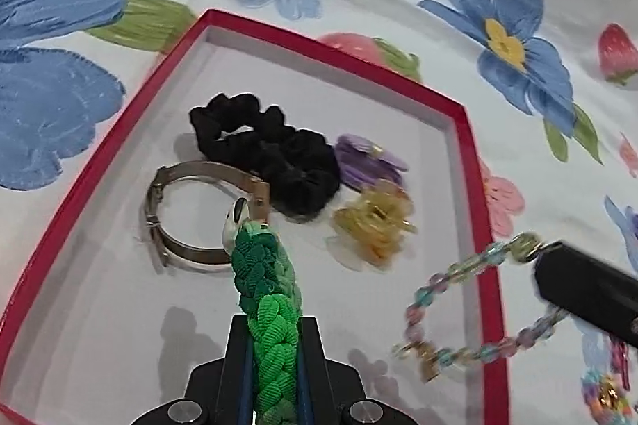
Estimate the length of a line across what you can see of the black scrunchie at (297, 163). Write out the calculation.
Real span ≈ 8.5 cm
Edge pixels: (207, 105), (333, 196)
Apparent span = sqrt((333 - 207)^2 + (196 - 105)^2) = 155 px
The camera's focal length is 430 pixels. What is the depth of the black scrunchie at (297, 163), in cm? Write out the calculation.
Distance from the camera = focal length * real span / apparent span = 430 * 8.5 / 155 = 23.6 cm
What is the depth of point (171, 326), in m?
0.173
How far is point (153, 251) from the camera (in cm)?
18.9
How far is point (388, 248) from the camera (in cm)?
22.9
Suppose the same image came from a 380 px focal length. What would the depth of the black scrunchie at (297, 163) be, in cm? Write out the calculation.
Distance from the camera = focal length * real span / apparent span = 380 * 8.5 / 155 = 20.8 cm
